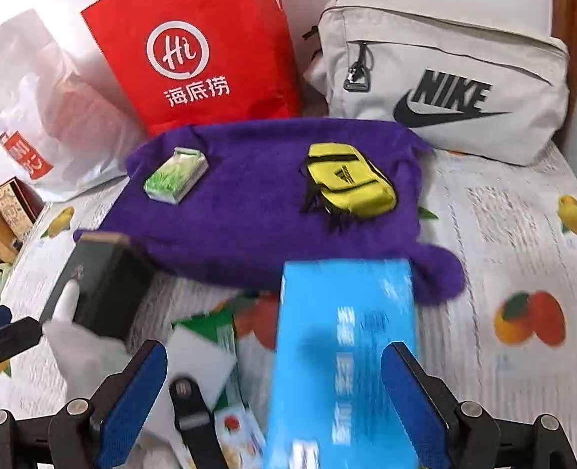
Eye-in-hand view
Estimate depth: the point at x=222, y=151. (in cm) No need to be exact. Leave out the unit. 41
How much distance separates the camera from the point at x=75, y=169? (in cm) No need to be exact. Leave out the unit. 38
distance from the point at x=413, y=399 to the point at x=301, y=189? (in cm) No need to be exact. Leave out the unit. 27
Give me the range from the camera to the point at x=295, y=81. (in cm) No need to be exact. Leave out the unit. 40
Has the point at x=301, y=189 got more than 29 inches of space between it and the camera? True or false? False
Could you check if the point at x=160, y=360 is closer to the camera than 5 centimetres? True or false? False
